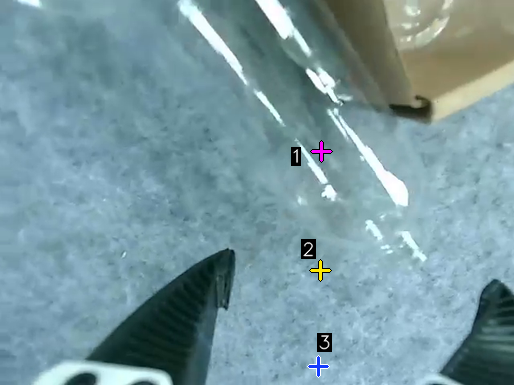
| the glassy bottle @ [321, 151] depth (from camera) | 5 in |
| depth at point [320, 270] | 6 in |
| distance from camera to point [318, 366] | 6 in |
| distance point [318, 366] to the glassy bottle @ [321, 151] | 4 in |
